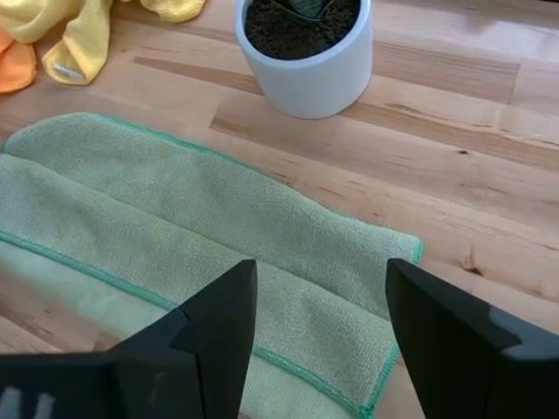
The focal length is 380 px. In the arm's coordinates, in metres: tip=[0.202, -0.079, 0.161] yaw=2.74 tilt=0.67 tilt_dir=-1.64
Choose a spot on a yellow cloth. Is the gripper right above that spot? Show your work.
Yellow cloth: at (75, 59)
Going straight down, the gripper lands at: (365, 299)
Error right in the picture ≈ -0.274 m
Error up in the picture ≈ 0.234 m
Picture right, in the arm's axes = (cos(yaw), sin(yaw)) = (cos(2.74), sin(2.74)) = (-0.920, 0.391)
Picture up, in the arm's axes = (-sin(yaw), cos(yaw)) = (-0.391, -0.920)
Move = error right · picture right + error up · picture up = -0.274 · (-0.920, 0.391) + 0.234 · (-0.391, -0.920) = (0.161, -0.322) m
New position = tip + move = (0.202, -0.079) + (0.161, -0.322) = (0.363, -0.401) m
Distance to move = √(0.161² + (-0.322)²) = 0.360 m
Lined up (within 0.02 m)? 0.360 ≥ 0.02, so no
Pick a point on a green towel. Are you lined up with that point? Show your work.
Green towel: at (111, 210)
Going straight down, the gripper lands at: (365, 299)
Error right in the picture ≈ -0.223 m
Error up in the picture ≈ 0.079 m
Picture right, in the arm's axes = (cos(yaw), sin(yaw)) = (cos(2.74), sin(2.74)) = (-0.920, 0.391)
Picture up, in the arm's axes = (-sin(yaw), cos(yaw)) = (-0.391, -0.920)
Move = error right · picture right + error up · picture up = -0.223 · (-0.920, 0.391) + 0.079 · (-0.391, -0.920) = (0.174, -0.160) m
New position = tip + move = (0.202, -0.079) + (0.174, -0.160) = (0.376, -0.239) m
Distance to move = √(0.174² + (-0.160)²) = 0.236 m
Lined up (within 0.02 m)? 0.236 ≥ 0.02, so no
